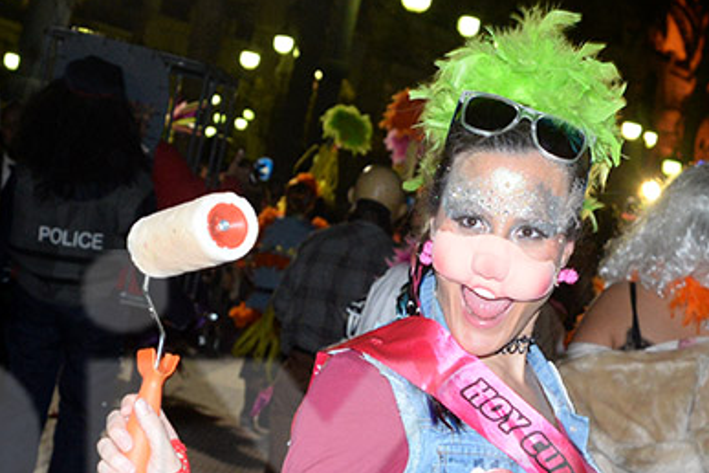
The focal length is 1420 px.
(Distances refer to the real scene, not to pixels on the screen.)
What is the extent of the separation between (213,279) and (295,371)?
7521 mm

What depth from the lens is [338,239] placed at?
7310 millimetres

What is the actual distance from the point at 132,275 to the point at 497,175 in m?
3.87

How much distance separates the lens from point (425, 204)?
2.58 metres

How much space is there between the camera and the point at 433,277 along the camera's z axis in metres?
2.50

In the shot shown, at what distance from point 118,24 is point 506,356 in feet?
207

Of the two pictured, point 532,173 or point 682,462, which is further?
point 682,462

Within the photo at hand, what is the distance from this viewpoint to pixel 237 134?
146 ft

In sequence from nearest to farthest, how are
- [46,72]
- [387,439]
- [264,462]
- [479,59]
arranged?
[387,439] → [479,59] → [264,462] → [46,72]

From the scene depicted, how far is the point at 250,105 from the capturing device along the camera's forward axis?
4134 cm

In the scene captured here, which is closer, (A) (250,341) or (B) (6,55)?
(A) (250,341)

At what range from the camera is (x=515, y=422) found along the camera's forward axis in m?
2.17

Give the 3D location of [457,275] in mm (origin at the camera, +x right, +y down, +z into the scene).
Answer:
(168, 65, 2339)

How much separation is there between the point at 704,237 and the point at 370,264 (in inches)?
117

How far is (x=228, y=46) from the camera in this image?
137ft

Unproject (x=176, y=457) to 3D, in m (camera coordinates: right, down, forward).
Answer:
(-0.21, 0.26, 1.67)

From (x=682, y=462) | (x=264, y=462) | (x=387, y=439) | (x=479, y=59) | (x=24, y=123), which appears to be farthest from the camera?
(x=264, y=462)

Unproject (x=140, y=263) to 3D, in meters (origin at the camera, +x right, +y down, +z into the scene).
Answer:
(-0.25, 0.03, 1.65)

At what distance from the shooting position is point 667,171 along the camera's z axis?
36441mm

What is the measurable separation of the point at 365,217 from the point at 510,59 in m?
4.89

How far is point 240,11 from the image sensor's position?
50.8 m

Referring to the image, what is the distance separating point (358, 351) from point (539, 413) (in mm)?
346

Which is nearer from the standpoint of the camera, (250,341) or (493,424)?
(493,424)
